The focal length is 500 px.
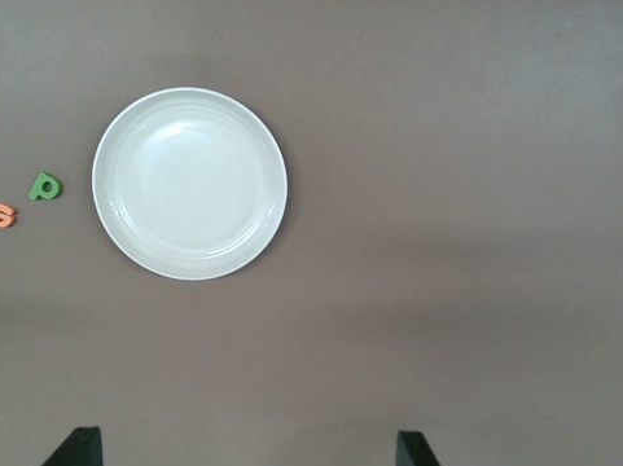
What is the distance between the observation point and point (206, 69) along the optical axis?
51.4 centimetres

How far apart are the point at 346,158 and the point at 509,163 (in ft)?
0.60

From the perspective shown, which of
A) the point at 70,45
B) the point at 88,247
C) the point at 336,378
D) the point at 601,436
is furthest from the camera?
the point at 601,436

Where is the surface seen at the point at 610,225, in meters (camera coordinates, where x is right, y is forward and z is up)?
(0.345, 0.594, 0.008)

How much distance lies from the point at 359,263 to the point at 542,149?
0.774ft

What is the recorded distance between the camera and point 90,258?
0.54 m

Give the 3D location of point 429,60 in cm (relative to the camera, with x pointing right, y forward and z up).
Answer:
(12.1, 53.4, 17.9)

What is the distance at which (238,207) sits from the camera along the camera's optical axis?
1.783 ft

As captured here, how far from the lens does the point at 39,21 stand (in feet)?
1.60

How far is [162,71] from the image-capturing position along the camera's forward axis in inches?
20.07

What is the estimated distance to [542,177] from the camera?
57.4 cm

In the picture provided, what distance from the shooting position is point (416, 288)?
58.6 cm

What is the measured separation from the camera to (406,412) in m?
0.62

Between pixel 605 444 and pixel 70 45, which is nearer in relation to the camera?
pixel 70 45

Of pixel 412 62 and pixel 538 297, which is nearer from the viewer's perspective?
pixel 412 62

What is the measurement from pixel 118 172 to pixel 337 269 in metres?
0.26

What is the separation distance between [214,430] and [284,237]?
0.26 m
